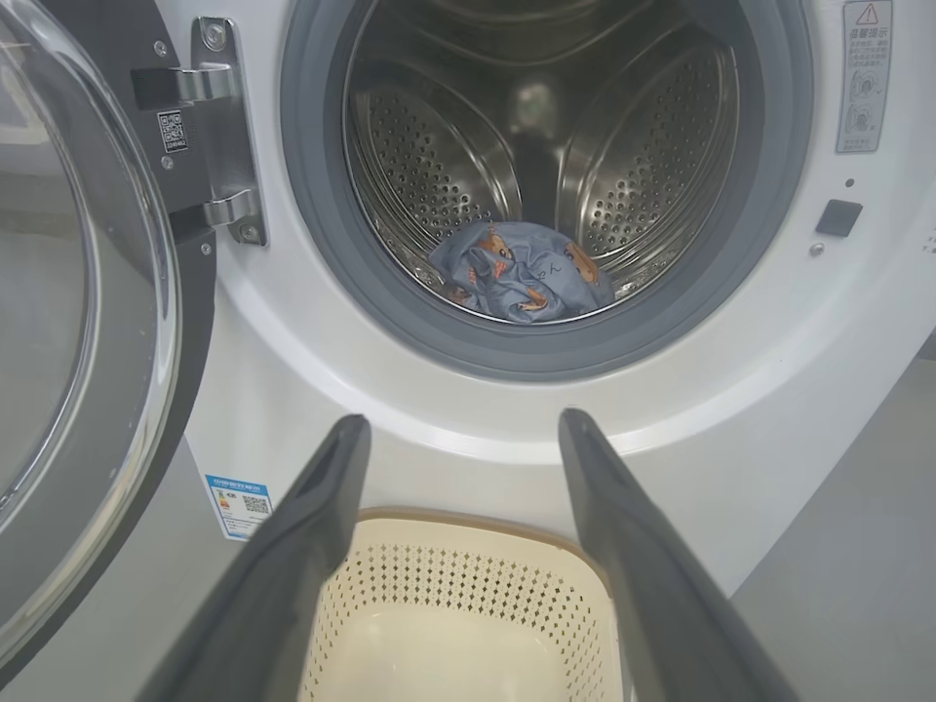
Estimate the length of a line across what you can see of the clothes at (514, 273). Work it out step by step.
Physical span: about 15.6 cm
Endpoints: (440, 273), (601, 273)
Span in the image = 601 - 440 = 161 px
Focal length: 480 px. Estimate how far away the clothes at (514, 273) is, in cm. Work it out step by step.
Depth = focal length * physical span / span in the image = 480 * 15.6 / 161 = 46.5 cm
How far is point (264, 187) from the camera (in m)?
0.324
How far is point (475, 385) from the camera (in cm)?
39.9
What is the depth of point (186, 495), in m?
0.597
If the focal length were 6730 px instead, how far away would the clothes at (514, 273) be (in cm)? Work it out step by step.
Depth = focal length * physical span / span in the image = 6730 * 15.6 / 161 = 652.1 cm
